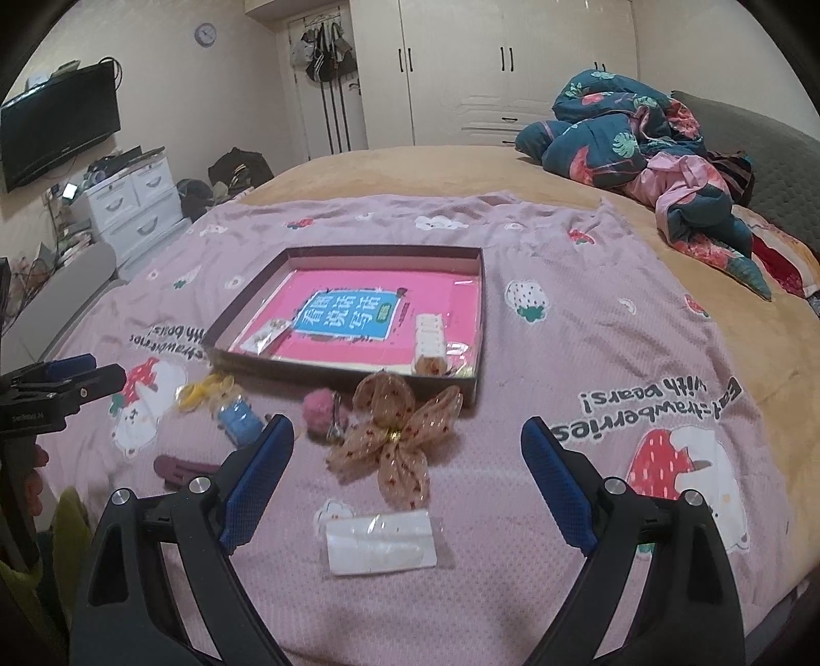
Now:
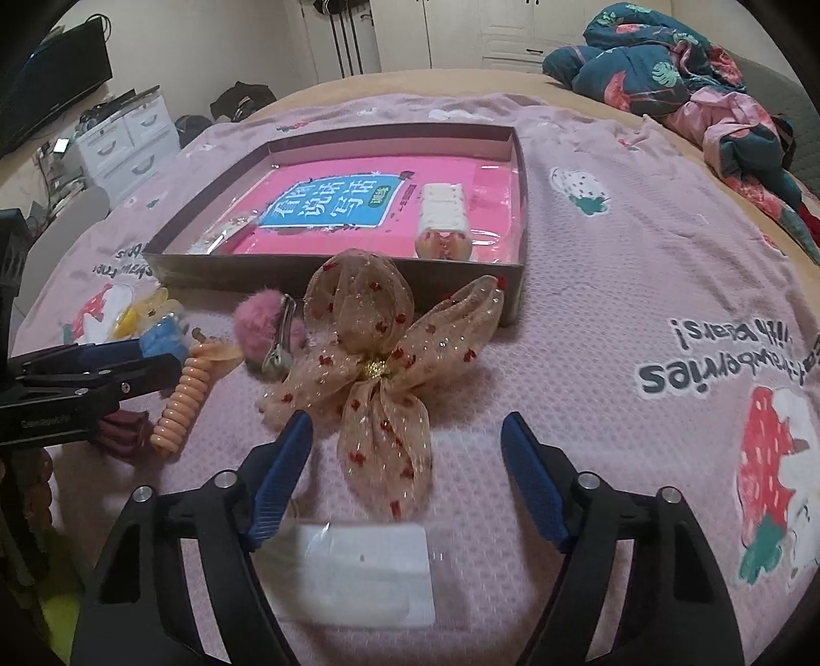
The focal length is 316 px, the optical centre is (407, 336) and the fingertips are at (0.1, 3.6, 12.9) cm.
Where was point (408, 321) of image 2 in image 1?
[413, 410]
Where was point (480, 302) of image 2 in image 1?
[451, 400]
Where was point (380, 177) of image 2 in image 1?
[382, 293]
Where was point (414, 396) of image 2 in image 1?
[418, 449]
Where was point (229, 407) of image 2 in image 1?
[303, 462]
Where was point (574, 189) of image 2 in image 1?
[523, 300]
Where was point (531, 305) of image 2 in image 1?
[485, 394]
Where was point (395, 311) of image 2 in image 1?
[405, 405]
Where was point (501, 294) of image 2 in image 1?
[461, 396]
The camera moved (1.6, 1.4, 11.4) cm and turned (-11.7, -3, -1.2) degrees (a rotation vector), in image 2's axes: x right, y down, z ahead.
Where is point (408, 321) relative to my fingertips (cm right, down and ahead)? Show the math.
Same point in image 1: (413, 410)
Lens distortion: small
Without the rotation = (413, 410) rotated by (11.7, 3, 1.2) degrees = (428, 345)
Parallax in y = 345 - 321 = 24 px
Pixels from centre = 345 - 336 = 9 px
Depth = (focal length · move down - pixels from centre · move ahead) / parallax = (316 · 1.4 - 9 · 11.4) / 24 = (442.4 - 102.6) / 24 = 339.8 / 24 = 14.2 cm
Right of the camera = (x - centre x) · depth / focal length = (408 - 407) · 14.2 / 316 = 0.0 cm
Down from the camera = (y - centre y) · depth / focal length = (321 - 336) · 14.2 / 316 = -0.7 cm
From the fingertips = (right, down, depth) - fingertips = (0.0, -0.7, 14.2) - (0.1, 3.6, 12.9) = (-0.1, -4.3, 1.3) cm
If I closed now, would that point be between the fingertips? no
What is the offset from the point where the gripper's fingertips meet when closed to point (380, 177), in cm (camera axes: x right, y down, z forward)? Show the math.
Same point in image 1: (382, 293)
Lens distortion: too large to triangulate
Estimated depth ≈ 26.9 cm
Right of the camera ≈ -2.6 cm
Down from the camera ≈ -15.0 cm
From the fingertips = (right, down, depth) - fingertips = (-2.6, -15.0, 26.9) - (0.1, 3.6, 12.9) = (-2.7, -18.6, 14.0) cm
If I closed now, would that point be between the fingertips? no
